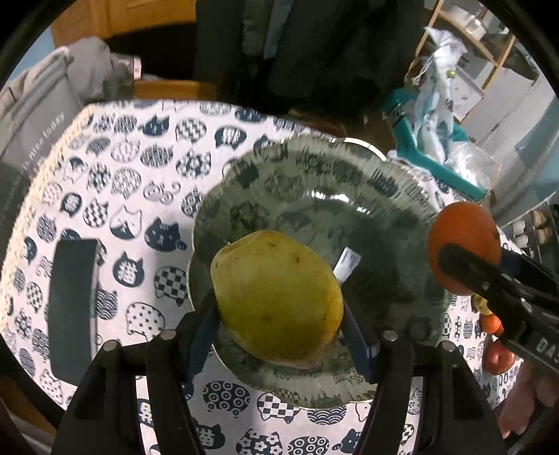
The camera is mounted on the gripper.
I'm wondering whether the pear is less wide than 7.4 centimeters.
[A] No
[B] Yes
B
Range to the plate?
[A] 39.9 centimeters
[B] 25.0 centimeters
B
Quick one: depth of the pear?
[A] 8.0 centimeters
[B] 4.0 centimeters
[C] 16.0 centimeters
A
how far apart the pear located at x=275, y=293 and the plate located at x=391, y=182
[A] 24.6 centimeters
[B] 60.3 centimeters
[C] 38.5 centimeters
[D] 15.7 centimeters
A
